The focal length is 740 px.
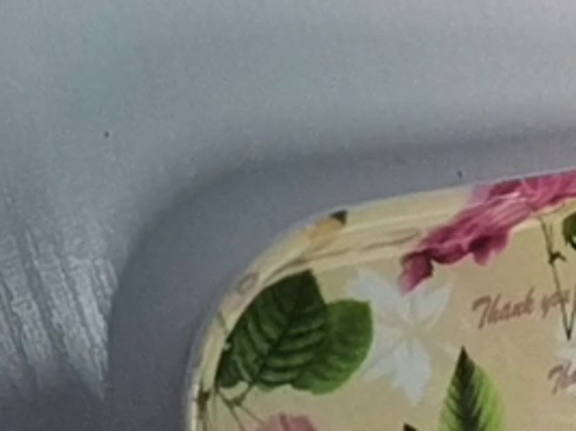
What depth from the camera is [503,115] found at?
5.03 inches

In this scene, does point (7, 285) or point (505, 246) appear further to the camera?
point (505, 246)

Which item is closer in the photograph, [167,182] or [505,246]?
[167,182]

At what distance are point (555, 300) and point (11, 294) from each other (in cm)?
9.8

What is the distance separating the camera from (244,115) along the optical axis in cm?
10.2

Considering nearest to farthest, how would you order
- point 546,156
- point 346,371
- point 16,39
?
point 16,39, point 346,371, point 546,156

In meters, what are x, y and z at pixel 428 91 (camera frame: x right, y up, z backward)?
(0.023, 0.020, -0.118)

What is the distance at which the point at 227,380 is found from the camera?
9.9cm

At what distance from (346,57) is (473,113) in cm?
2.8

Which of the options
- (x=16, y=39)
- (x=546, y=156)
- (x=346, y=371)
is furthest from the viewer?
(x=546, y=156)

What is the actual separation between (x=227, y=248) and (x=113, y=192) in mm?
18

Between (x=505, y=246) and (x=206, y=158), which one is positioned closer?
(x=206, y=158)

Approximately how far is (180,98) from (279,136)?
1.6 cm

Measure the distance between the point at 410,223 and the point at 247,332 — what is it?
0.031 meters

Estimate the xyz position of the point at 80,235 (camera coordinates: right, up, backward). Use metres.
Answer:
(-0.026, -0.003, -0.091)

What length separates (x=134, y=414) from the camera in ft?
0.315

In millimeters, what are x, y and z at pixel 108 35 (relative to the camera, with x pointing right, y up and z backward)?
(-23, 23, -92)

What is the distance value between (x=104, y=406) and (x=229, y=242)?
28 mm

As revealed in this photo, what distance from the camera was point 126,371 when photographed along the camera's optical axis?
95 millimetres

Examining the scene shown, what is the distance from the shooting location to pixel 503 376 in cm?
12.8

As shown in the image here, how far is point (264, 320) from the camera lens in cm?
10.1

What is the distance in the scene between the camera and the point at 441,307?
118 millimetres

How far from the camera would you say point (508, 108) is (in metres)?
0.128
